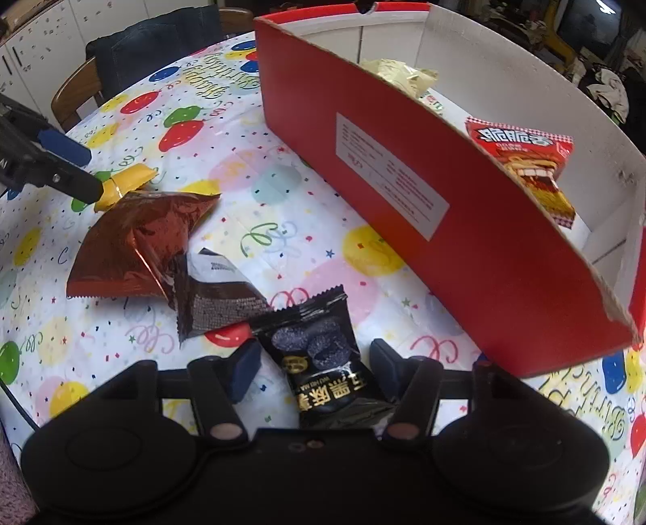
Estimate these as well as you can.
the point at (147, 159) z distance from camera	23cm
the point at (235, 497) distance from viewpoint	4cm
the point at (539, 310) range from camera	10cm
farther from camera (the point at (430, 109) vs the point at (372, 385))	the point at (372, 385)
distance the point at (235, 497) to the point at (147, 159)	28cm
